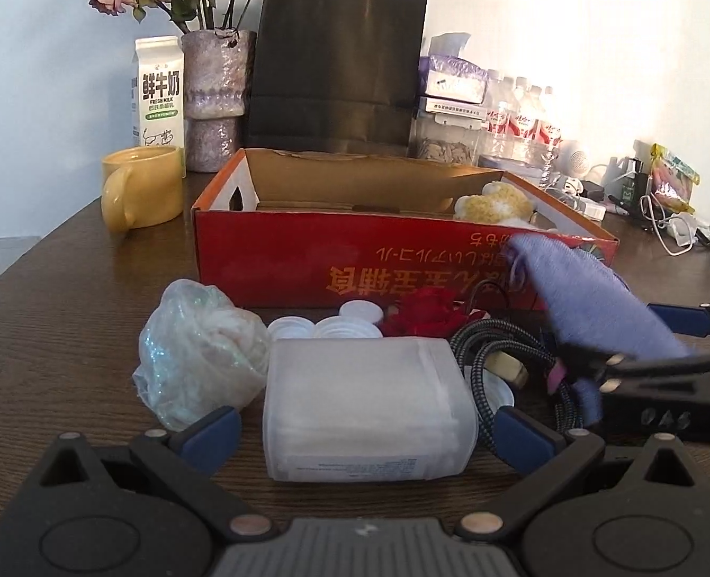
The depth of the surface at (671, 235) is 26in.
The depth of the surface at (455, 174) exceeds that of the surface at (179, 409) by 13in.
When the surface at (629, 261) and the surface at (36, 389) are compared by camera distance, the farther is the surface at (629, 261).
